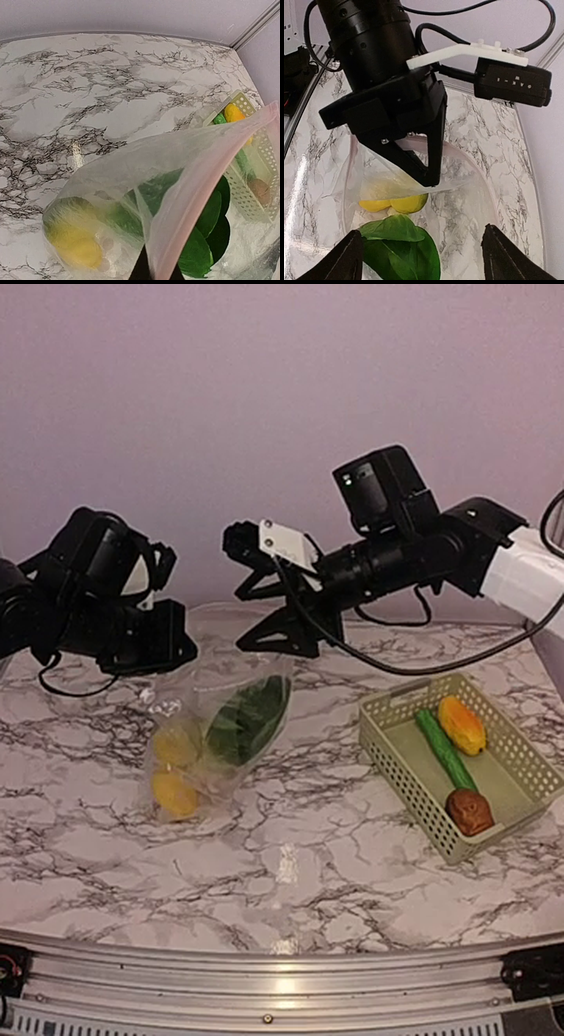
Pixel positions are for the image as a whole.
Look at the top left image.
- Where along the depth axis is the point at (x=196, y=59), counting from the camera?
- 56.7 centimetres
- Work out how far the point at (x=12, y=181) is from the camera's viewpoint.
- 29.3 centimetres
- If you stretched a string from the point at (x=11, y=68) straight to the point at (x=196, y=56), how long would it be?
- 52.2 centimetres
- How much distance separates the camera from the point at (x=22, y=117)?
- 33.7 centimetres
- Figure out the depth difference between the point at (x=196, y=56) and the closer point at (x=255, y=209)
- 18.9 centimetres
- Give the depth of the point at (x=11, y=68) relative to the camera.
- 35.9 centimetres
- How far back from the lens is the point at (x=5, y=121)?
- 32.1 centimetres
